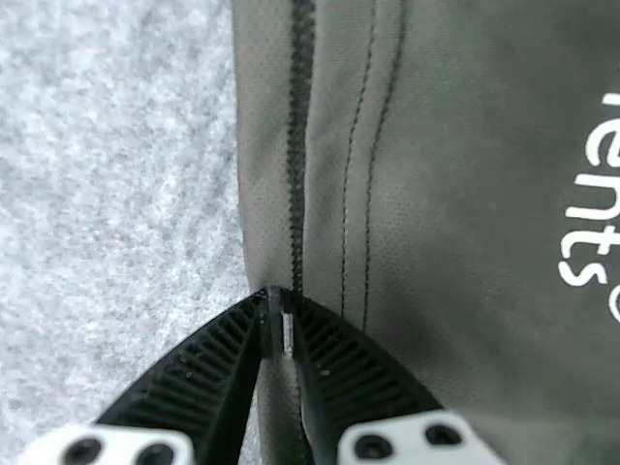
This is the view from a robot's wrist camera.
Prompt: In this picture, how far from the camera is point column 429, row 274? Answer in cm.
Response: ~11.7 cm

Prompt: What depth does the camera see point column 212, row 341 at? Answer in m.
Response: ~0.102 m

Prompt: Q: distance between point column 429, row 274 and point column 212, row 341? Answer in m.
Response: ~0.058 m

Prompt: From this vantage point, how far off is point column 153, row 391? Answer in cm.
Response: ~8.7 cm

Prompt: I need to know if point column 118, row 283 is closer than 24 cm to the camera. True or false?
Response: True

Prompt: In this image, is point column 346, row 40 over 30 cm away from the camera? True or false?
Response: False

